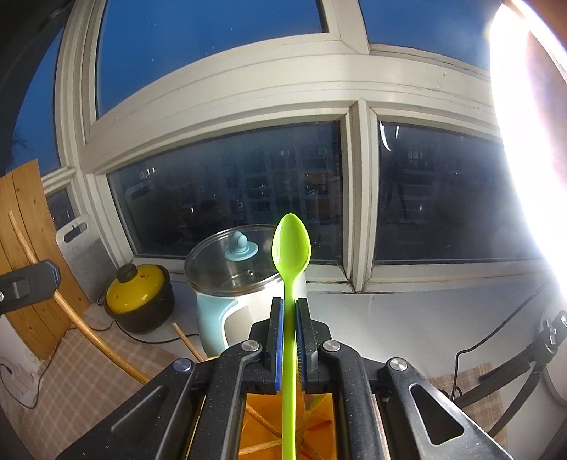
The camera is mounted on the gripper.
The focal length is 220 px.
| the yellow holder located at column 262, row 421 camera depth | 15.5cm |
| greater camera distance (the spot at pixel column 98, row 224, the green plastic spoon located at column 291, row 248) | the spot at pixel column 98, row 224 |
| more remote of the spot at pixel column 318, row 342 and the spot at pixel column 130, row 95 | the spot at pixel column 130, row 95 |
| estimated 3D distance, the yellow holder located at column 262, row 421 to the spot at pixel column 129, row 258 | 65.4cm |
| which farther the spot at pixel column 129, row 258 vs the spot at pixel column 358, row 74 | the spot at pixel column 129, row 258 |
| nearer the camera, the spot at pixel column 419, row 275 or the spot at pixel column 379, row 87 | the spot at pixel column 379, row 87 |
